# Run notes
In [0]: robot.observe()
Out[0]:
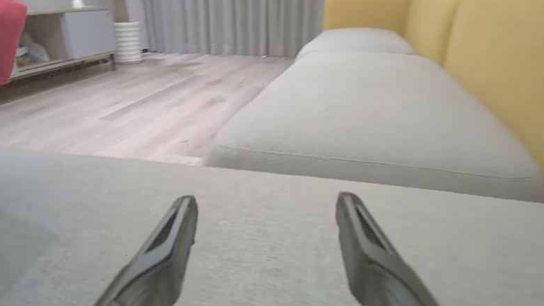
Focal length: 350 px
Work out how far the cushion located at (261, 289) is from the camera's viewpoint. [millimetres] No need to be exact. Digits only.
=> 223
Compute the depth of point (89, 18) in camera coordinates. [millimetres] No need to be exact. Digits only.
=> 2617
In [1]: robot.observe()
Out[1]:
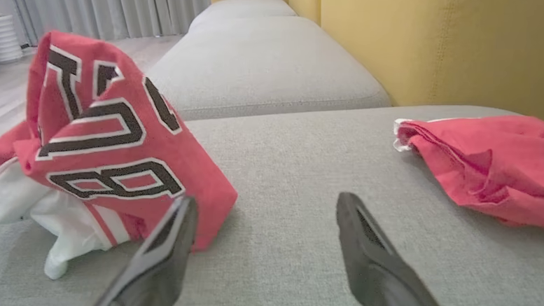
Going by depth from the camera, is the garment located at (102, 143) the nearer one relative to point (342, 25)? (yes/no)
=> yes
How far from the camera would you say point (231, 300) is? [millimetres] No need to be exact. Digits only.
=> 204
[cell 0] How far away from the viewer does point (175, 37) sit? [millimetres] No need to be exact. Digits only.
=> 3848
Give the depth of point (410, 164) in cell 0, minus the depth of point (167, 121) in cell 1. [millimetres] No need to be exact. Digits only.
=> 332
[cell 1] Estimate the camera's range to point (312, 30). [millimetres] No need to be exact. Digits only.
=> 1173
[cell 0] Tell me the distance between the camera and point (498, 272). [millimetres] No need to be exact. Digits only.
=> 247
